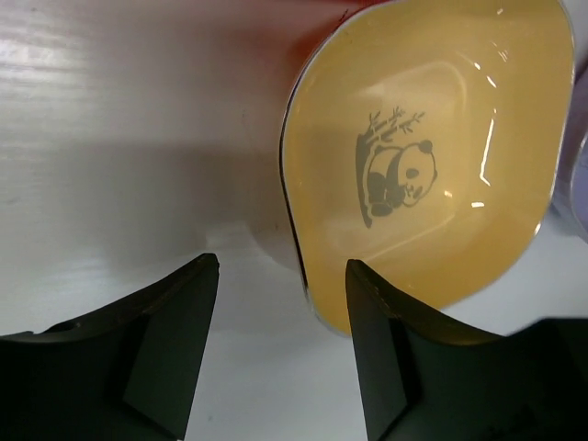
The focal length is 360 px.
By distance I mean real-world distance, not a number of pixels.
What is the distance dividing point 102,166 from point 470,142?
0.176 metres

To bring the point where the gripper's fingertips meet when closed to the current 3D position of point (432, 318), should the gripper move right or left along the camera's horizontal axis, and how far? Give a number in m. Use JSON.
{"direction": "right", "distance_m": 0.038}

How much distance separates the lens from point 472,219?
0.204 m

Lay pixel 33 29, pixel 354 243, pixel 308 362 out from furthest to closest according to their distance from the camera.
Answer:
pixel 308 362
pixel 354 243
pixel 33 29

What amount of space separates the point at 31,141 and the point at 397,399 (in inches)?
5.21

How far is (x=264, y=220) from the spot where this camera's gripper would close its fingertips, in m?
0.024

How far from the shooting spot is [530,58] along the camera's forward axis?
15.8 centimetres

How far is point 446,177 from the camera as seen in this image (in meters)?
0.197

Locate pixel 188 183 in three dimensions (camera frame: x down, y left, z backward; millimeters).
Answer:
(-16, 42, -144)

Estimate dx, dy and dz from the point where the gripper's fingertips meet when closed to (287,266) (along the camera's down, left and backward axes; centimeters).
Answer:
(0.5, -0.3, -2.9)

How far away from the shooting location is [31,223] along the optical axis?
127 mm

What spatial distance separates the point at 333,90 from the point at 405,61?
4.0 cm

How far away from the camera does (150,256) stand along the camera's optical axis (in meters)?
0.149

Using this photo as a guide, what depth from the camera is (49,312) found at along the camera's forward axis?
14.1 centimetres

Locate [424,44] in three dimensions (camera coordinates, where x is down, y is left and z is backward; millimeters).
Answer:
(-80, -58, -159)

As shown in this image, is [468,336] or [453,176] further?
[453,176]

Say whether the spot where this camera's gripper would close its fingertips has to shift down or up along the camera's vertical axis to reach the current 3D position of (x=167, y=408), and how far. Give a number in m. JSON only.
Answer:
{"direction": "down", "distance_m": 0.032}

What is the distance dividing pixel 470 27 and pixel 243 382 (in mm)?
203

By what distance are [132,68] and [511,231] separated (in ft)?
0.645

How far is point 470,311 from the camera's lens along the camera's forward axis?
0.845 ft

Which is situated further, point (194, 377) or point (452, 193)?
point (452, 193)

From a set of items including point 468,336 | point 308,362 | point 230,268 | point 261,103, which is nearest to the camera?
point 468,336

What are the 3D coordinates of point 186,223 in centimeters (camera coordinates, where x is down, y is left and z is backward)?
(0.0, 4.4, -15.0)

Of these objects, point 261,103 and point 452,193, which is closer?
point 261,103

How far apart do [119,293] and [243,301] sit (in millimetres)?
56

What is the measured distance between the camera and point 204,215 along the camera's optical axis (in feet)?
0.497

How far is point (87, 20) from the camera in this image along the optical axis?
4.42 inches
